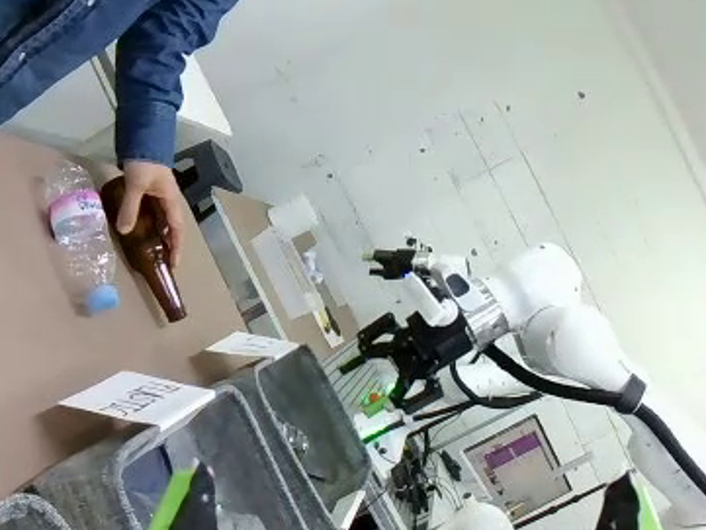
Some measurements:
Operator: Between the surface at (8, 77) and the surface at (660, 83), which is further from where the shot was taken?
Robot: the surface at (660, 83)
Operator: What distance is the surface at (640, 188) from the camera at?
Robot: 345 cm
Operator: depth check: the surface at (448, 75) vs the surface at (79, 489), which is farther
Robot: the surface at (448, 75)
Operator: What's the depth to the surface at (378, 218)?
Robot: 366 cm
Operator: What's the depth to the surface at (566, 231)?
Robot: 351 cm
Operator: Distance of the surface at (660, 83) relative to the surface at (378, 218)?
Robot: 166 cm
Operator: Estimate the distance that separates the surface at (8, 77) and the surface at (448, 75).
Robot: 318 cm
